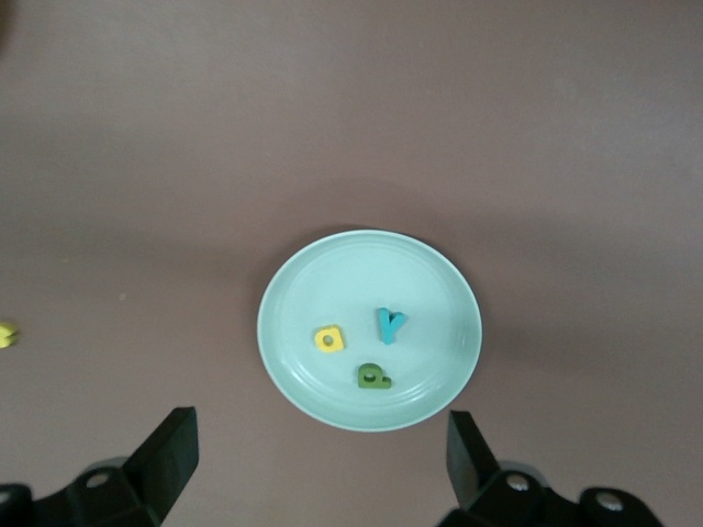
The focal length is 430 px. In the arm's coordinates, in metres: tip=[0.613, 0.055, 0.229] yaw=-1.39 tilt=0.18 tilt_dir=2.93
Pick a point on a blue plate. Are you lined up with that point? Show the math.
Blue plate: pixel (349, 275)
Where the gripper would land: (356, 263)
Gap right in the image ≈ -0.006 m
Gap up in the image ≈ -0.012 m
Image right, in the arm's axes = (cos(yaw), sin(yaw)) = (cos(-1.39), sin(-1.39)) = (0.180, -0.984)
Image up, in the arm's axes = (-sin(yaw), cos(yaw)) = (0.984, 0.180)
Move = gap right * image right + gap up * image up = -0.006 * (0.180, -0.984) + (-0.012) * (0.984, 0.180) = (-0.013, 0.004) m
Goal = tip + move = (0.613, 0.055) + (-0.013, 0.004) = (0.600, 0.059) m
Length of the move = sqrt((-0.013)^2 + 0.004^2) = 0.014 m
Lined up (within 0.02 m)? 0.014 < 0.02, so yes
